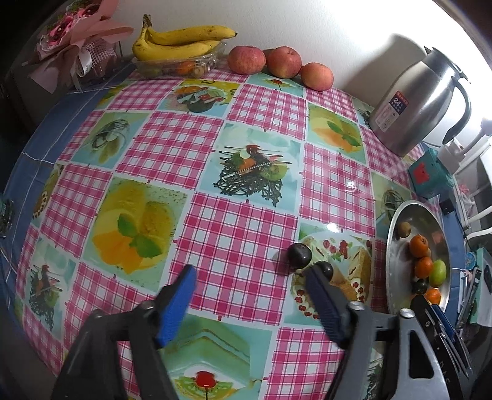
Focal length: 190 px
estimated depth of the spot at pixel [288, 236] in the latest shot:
0.202 meters.
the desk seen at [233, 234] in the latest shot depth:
0.195 meters.
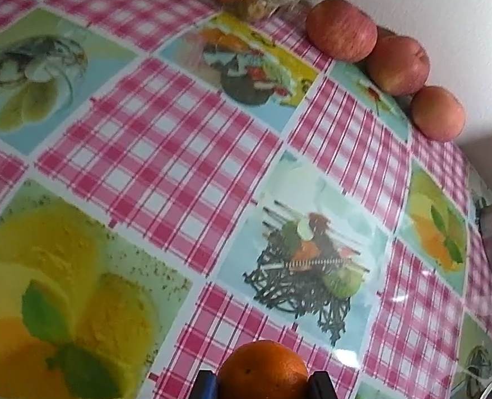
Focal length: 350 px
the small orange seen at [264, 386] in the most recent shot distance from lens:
0.100 meters.
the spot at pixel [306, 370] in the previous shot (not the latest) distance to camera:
0.145 meters.
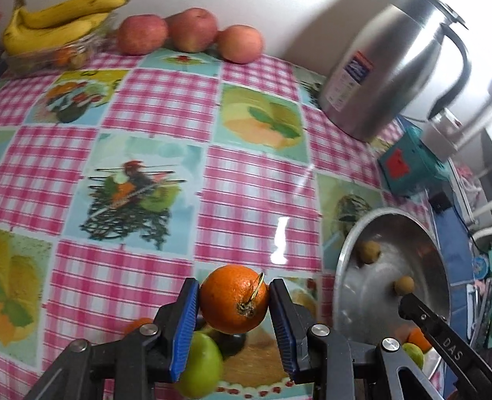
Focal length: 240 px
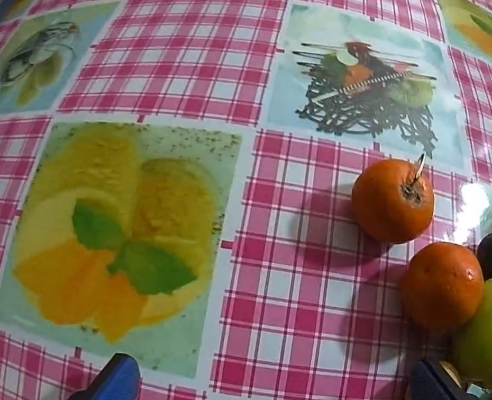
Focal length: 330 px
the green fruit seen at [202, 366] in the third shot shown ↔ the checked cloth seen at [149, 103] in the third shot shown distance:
0.262 meters.
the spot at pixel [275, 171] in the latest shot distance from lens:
0.149 meters.
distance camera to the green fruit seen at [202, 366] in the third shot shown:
0.122 meters.
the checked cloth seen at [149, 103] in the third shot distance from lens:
0.243 meters.
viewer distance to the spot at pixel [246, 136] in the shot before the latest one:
0.260 meters.
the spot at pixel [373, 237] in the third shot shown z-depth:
0.244 meters.
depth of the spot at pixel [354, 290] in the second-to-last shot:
0.217 meters.
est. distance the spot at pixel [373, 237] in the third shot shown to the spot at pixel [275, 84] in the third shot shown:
0.250 meters.
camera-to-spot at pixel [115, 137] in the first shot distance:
0.216 meters.
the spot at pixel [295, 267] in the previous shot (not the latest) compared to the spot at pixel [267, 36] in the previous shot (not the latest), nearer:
The spot at pixel [295, 267] in the previous shot (not the latest).
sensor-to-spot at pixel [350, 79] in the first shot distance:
0.314 meters.
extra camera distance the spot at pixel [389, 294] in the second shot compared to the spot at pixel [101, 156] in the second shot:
0.053 meters.
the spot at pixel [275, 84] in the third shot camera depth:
0.331 meters.
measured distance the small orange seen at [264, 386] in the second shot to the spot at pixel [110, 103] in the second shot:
0.188 meters.
